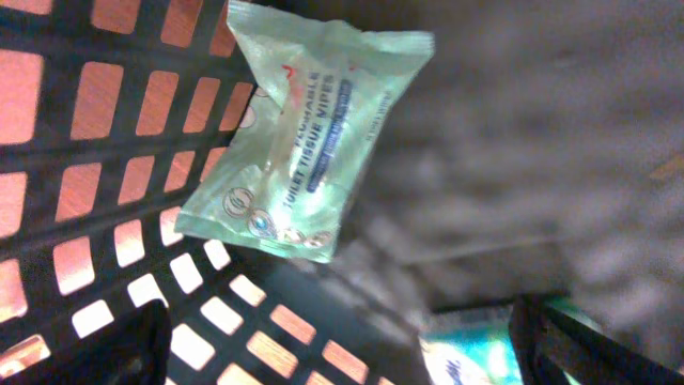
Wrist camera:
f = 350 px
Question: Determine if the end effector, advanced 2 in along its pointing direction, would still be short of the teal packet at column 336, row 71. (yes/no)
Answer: Yes

